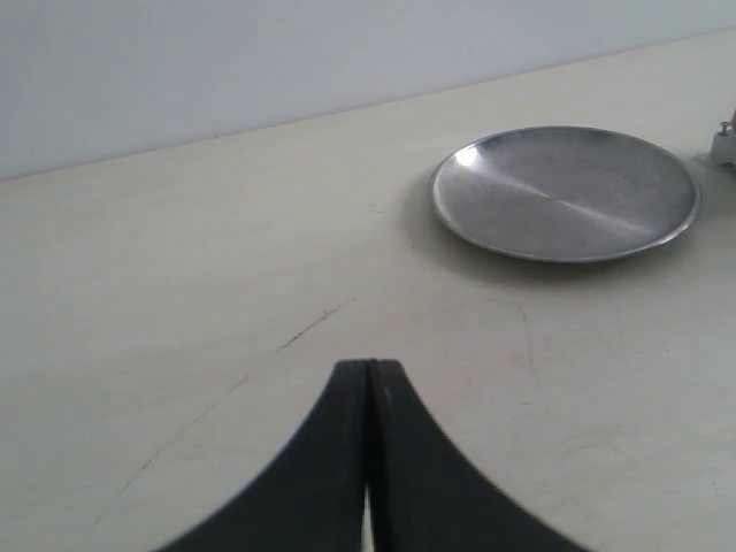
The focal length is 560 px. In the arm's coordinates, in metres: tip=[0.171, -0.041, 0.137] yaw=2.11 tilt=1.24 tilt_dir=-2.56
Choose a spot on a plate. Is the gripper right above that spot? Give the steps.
Plate: at (564, 190)
Spot straight below the gripper: below the image
Offset right in the image ≈ 0.140 m
Offset up in the image ≈ 0.321 m
Image right, in the arm's axes = (cos(yaw), sin(yaw)) = (cos(2.11), sin(2.11)) = (-0.513, 0.858)
Image up, in the arm's axes = (-sin(yaw), cos(yaw)) = (-0.858, -0.513)
Move = offset right × image right + offset up × image up = 0.140 × (-0.513, 0.858) + 0.321 × (-0.858, -0.513) = (-0.347, -0.045) m
Target = tip + move = (0.171, -0.041) + (-0.347, -0.045) = (-0.176, -0.086) m
Length of the move = √((-0.347)² + (-0.045)²) = 0.350 m
Lined up (within 0.02 m)? 0.350 ≥ 0.02, so no
